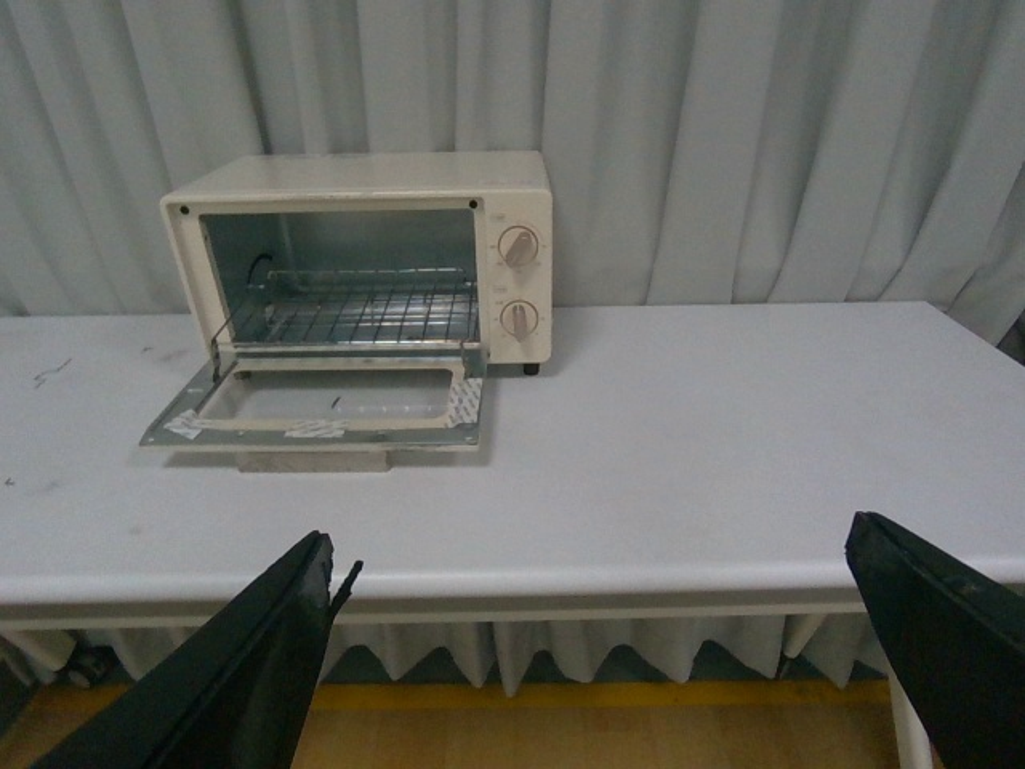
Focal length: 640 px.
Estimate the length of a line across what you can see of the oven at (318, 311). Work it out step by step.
Physical size ≈ 34.8 cm
Endpoints: (192, 311), (550, 311)
Size in the image = 550 − 192 = 358 px
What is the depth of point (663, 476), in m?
0.536
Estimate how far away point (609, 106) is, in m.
0.687
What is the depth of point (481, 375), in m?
0.617
